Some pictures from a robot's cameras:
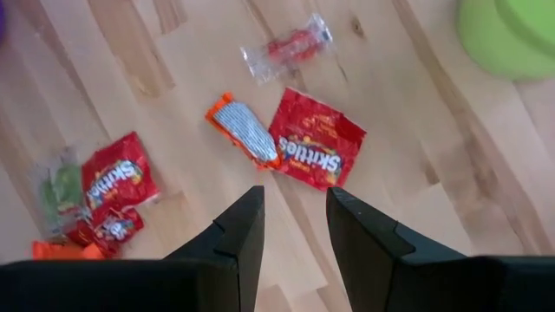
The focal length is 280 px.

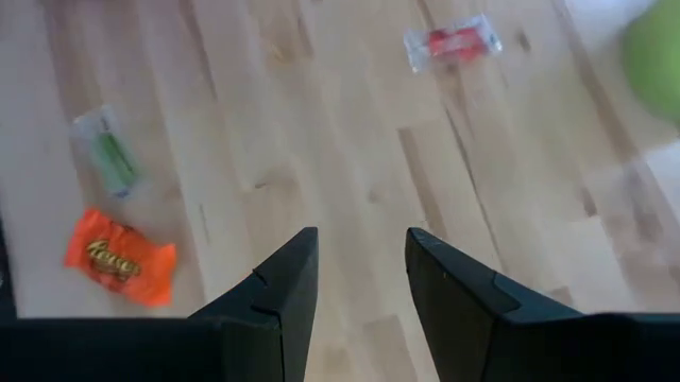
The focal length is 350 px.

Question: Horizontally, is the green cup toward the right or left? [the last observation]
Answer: right

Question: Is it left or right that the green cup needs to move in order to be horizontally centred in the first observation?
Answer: left

